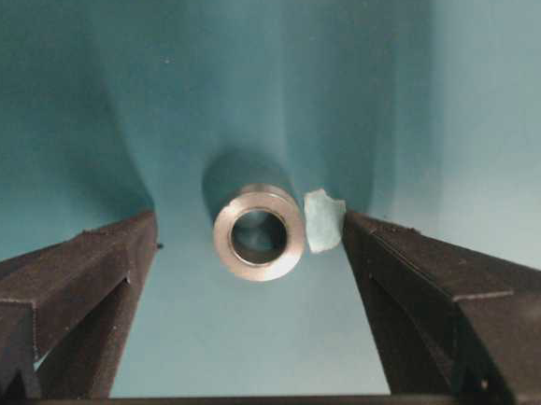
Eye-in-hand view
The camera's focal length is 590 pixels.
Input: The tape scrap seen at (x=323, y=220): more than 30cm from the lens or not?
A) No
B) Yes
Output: A
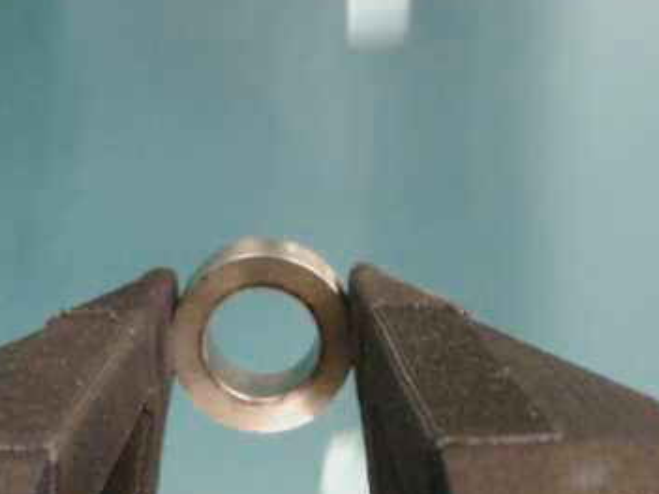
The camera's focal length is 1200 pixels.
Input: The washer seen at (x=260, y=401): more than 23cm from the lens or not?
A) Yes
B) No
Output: B
